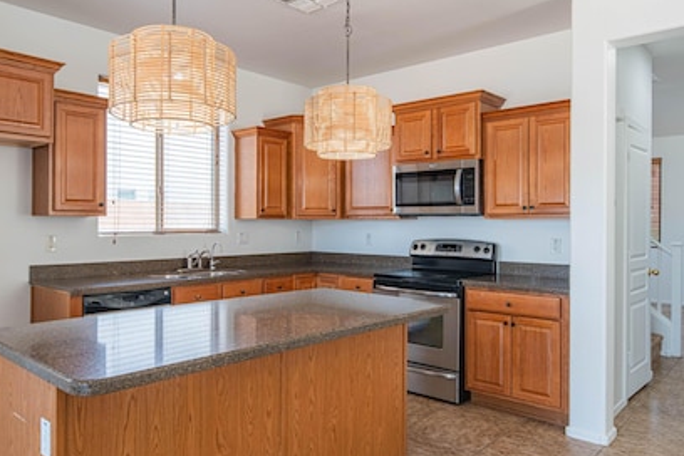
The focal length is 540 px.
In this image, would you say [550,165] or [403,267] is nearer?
[550,165]

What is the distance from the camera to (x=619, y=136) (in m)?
3.84

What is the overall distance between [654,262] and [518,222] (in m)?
5.52

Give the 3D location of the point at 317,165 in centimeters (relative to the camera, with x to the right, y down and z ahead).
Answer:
(-23, -60, 513)

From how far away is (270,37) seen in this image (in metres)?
4.20

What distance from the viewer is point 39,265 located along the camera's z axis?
373 centimetres

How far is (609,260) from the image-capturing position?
3410 mm

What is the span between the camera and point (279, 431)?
2.31 meters

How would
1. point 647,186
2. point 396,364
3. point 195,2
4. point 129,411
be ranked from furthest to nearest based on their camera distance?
point 647,186, point 195,2, point 396,364, point 129,411

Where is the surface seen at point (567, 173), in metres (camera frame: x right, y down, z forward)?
(1.55, -0.38, 3.81)

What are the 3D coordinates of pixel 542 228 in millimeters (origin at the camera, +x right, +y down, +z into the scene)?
(1559, 3, 4317)

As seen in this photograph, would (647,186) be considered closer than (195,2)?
No

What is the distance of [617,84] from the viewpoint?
3772mm

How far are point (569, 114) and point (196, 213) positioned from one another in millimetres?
3141

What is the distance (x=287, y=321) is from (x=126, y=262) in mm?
2399

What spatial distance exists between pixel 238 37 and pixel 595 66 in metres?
2.54

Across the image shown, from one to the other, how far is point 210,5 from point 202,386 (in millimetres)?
2623

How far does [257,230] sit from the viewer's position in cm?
532

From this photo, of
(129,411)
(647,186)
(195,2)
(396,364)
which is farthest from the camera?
(647,186)

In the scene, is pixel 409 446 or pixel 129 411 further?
pixel 409 446

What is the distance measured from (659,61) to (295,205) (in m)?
3.39

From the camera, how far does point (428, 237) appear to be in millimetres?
4950

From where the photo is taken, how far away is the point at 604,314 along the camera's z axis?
11.0ft
